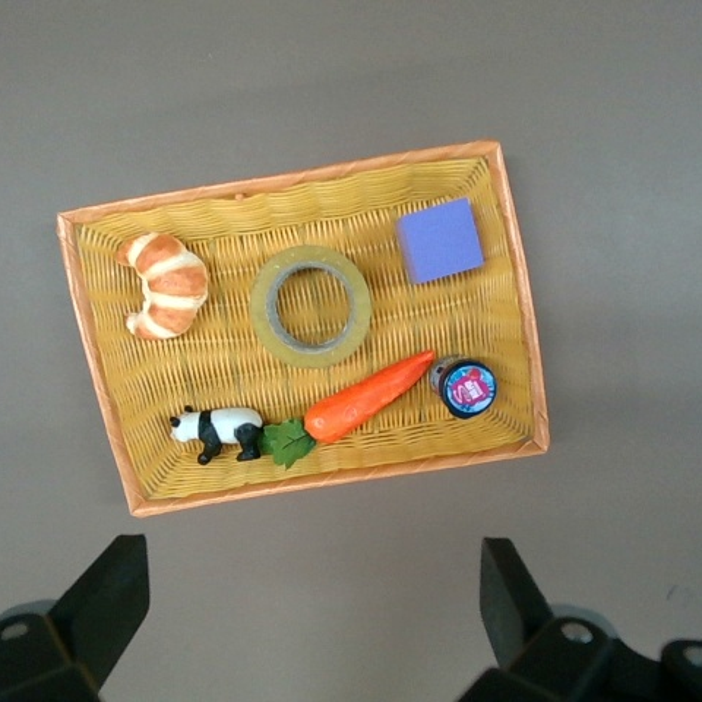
Question: Would light from a torch held at the tape seen at x=297, y=259 have to travel right or left across the picture to reach the block seen at x=440, y=244?
Answer: right

Question: Which direction word would mislead someone about where the little panda seen at x=233, y=424 is relative to the carrot seen at x=353, y=405, right or left?
Answer: right

Question: Would tapping the little panda seen at x=233, y=424 from the left move it closer to the middle of the image?
Answer: yes

Question: If the block seen at x=440, y=244 tows the tape seen at x=297, y=259 behind it, which way is the pair heading in the image, left or right?
Answer: right

